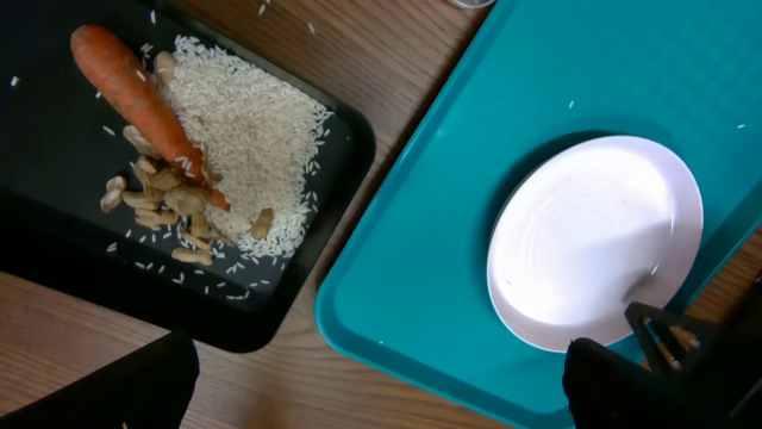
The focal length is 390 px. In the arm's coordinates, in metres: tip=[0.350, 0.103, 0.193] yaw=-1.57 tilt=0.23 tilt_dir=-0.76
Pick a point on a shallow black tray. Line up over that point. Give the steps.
Shallow black tray: pixel (62, 156)
Where the gripper would land: (338, 186)
Error right in the picture: about -0.178 m
Error up in the picture: about 0.023 m
Picture right, in the arm's axes = (cos(yaw), sin(yaw)) = (cos(-1.57), sin(-1.57)) = (0.001, -1.000)
Picture up, in the arm's axes = (-sin(yaw), cos(yaw)) = (1.000, 0.001)
Move = error right * picture right + error up * picture up = -0.178 * (0.001, -1.000) + 0.023 * (1.000, 0.001) = (0.023, 0.178) m
Target = tip + move = (0.350, 0.103) + (0.023, 0.178) = (0.373, 0.281) m
Distance to move = sqrt(0.023^2 + 0.178^2) = 0.179 m
Already lined up (within 0.02 m)? 0.179 >= 0.02, so no
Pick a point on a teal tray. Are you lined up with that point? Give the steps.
Teal tray: pixel (651, 61)
Where the gripper would land: (338, 186)
Error right in the picture: about 0.234 m
Error up in the picture: about 0.088 m
Picture right, in the arm's axes = (cos(yaw), sin(yaw)) = (cos(-1.57), sin(-1.57)) = (0.001, -1.000)
Picture up, in the arm's axes = (-sin(yaw), cos(yaw)) = (1.000, 0.001)
Move = error right * picture right + error up * picture up = 0.234 * (0.001, -1.000) + 0.088 * (1.000, 0.001) = (0.088, -0.234) m
Target = tip + move = (0.350, 0.103) + (0.088, -0.234) = (0.438, -0.131) m
Distance to move = sqrt(0.088^2 + (-0.234)^2) = 0.250 m
Lined up (within 0.02 m)? 0.250 >= 0.02, so no
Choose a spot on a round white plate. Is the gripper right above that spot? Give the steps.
Round white plate: pixel (597, 234)
Where the gripper would land: (338, 186)
Error right in the picture: about 0.215 m
Error up in the picture: about -0.048 m
Picture right, in the arm's axes = (cos(yaw), sin(yaw)) = (cos(-1.57), sin(-1.57)) = (0.001, -1.000)
Picture up, in the arm's axes = (-sin(yaw), cos(yaw)) = (1.000, 0.001)
Move = error right * picture right + error up * picture up = 0.215 * (0.001, -1.000) + (-0.048) * (1.000, 0.001) = (-0.048, -0.215) m
Target = tip + move = (0.350, 0.103) + (-0.048, -0.215) = (0.302, -0.112) m
Distance to move = sqrt((-0.048)^2 + (-0.215)^2) = 0.220 m
Lined up (within 0.02 m)? 0.220 >= 0.02, so no
